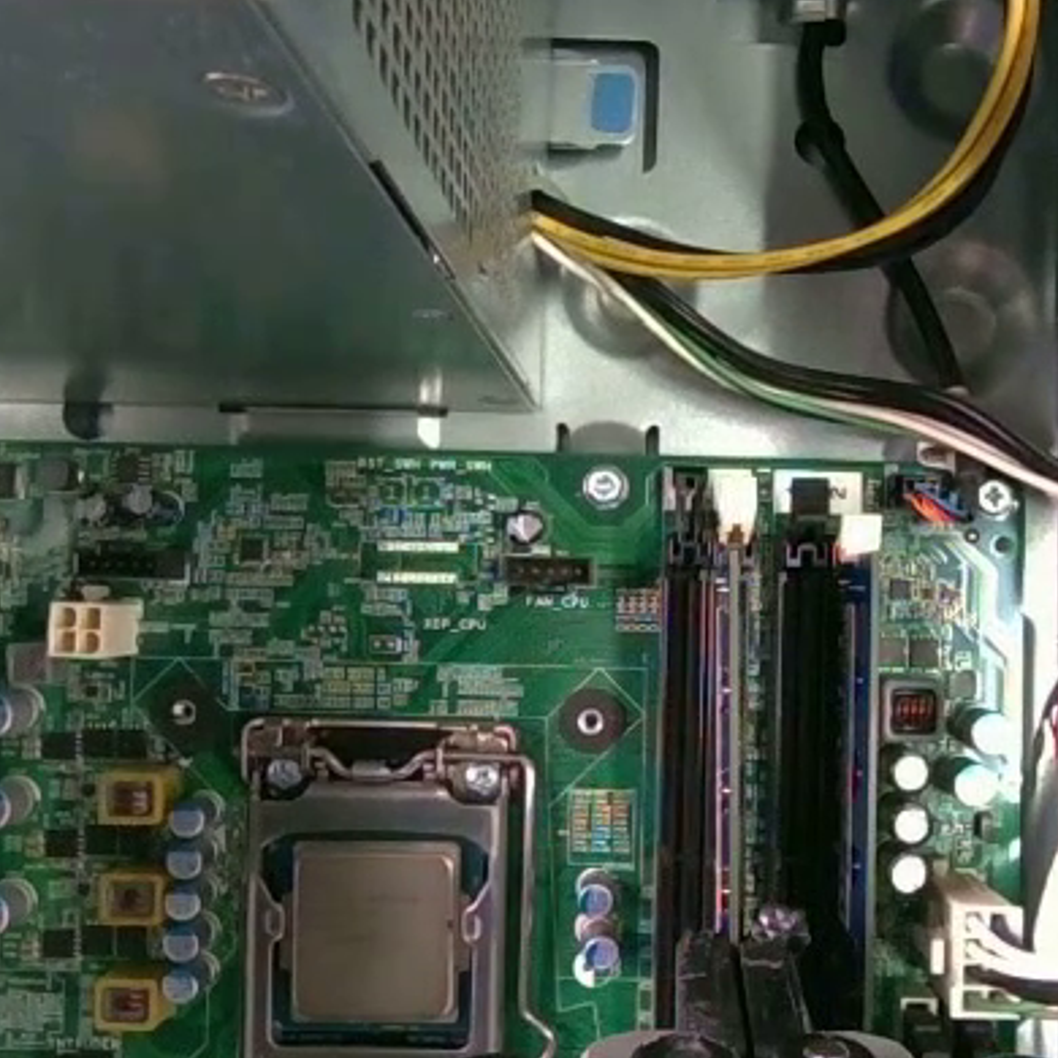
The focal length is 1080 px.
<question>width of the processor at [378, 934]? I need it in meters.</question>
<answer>0.031</answer>
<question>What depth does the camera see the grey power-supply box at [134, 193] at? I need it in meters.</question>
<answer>0.093</answer>
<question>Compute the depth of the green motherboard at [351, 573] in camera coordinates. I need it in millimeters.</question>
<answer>199</answer>
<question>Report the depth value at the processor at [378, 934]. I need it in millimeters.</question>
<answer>192</answer>
